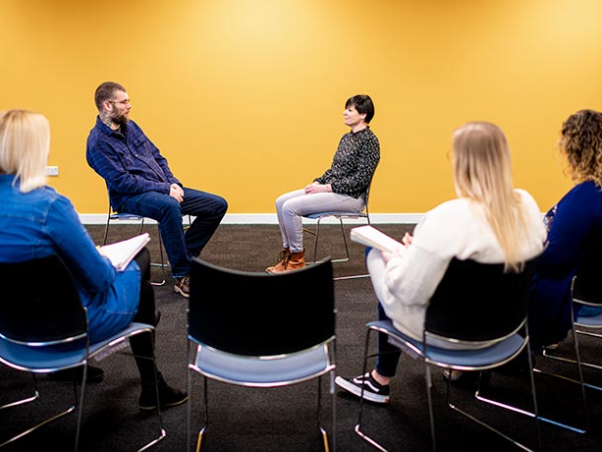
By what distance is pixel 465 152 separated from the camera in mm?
2020

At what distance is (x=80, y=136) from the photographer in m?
6.04

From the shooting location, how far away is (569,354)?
3135mm

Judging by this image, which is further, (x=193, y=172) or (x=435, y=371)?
(x=193, y=172)

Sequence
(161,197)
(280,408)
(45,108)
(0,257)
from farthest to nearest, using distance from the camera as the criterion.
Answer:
1. (45,108)
2. (161,197)
3. (280,408)
4. (0,257)

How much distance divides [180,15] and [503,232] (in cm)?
483

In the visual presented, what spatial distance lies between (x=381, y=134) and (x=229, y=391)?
4.00 metres

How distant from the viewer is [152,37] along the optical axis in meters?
5.94

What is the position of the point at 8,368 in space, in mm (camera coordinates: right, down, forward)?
(-1383, 675, 2906)

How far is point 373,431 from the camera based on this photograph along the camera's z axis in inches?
93.7

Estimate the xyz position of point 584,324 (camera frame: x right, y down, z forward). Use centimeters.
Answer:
(116, 40, 254)

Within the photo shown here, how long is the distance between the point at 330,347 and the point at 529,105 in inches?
160

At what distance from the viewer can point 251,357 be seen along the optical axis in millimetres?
1894

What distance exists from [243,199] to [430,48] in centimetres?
237

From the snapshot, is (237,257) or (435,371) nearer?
(435,371)

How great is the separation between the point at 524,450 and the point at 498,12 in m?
4.84

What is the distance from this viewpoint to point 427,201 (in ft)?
20.8

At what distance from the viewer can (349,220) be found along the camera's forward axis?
249 inches

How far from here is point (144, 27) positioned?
19.4ft

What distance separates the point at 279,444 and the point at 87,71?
4753 mm

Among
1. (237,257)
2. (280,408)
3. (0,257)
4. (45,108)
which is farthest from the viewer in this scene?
(45,108)

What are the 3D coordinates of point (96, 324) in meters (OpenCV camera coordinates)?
(-0.70, 0.34, 2.11)
